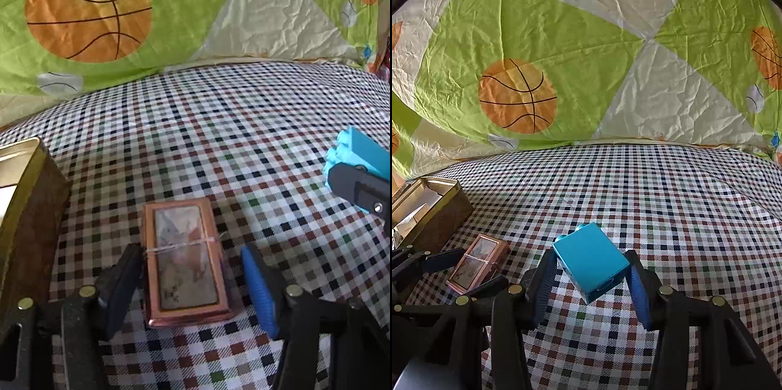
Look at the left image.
Say which is more distant from the camera: the block at (362, 155) or the spot at pixel (280, 162).
The spot at pixel (280, 162).

Estimate how far from the lens the flat copper-framed card box at (185, 263) is. (Unit: inches)
4.2 inches.

Is the distance from the camera to the open gold tin at (16, 198) greater than the distance to the spot at pixel (16, 174)? True or false?
False.

what depth is the spot at pixel (121, 301) at
(Unit: inches)
3.1 inches.

What's the range from the camera to the spot at pixel (247, 178)? (Unit: inches)
6.4 inches.

The spot at pixel (344, 68) and the spot at pixel (230, 366): which is further from the camera?
The spot at pixel (344, 68).

Work out how far the spot at pixel (26, 206) is from the camera's viewpoint. (Unit: inches)
4.1 inches.

